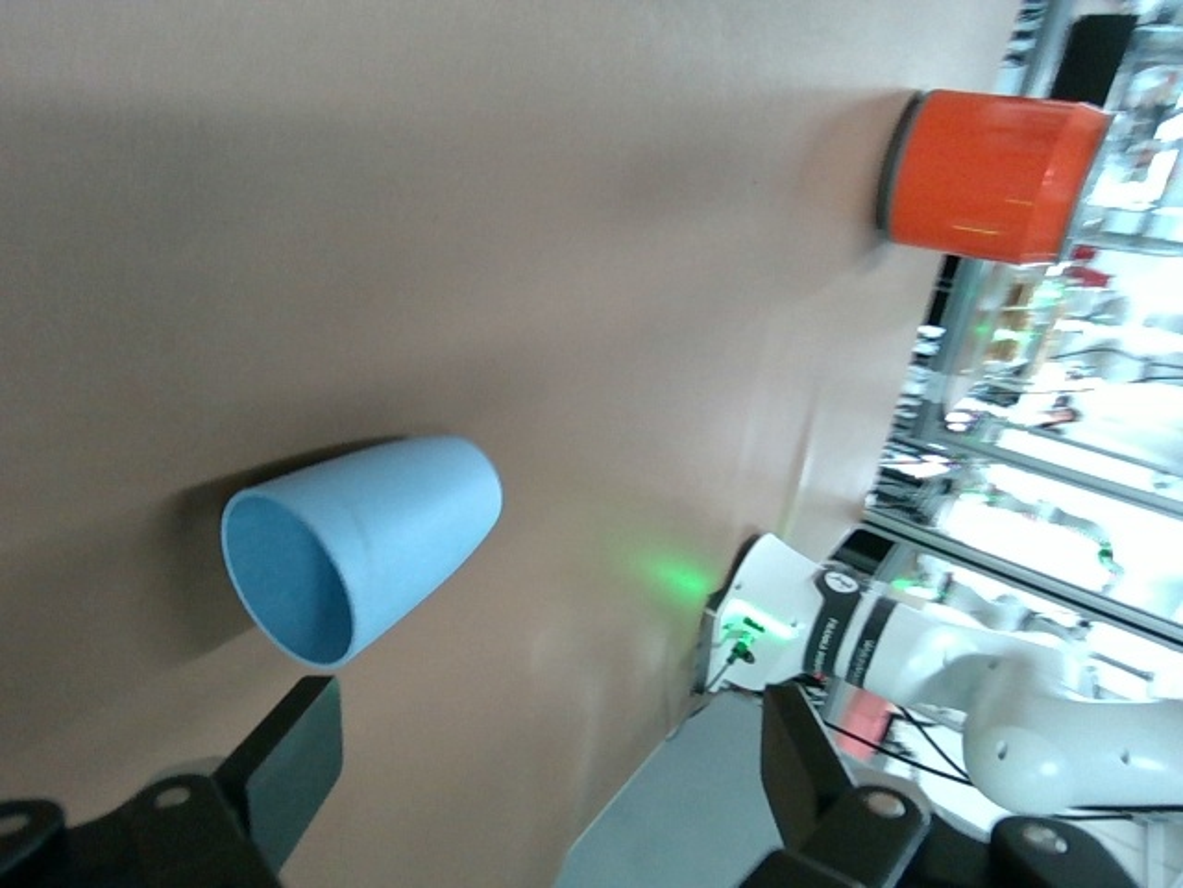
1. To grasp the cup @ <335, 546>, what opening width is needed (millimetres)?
I'd estimate 72mm.
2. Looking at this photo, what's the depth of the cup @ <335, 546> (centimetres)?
The camera is 26.2cm from the cup @ <335, 546>.
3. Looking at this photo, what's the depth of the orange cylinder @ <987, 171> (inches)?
About 31.4in from the camera.
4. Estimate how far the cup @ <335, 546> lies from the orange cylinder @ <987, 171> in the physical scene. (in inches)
Roughly 32.8in in a straight line.
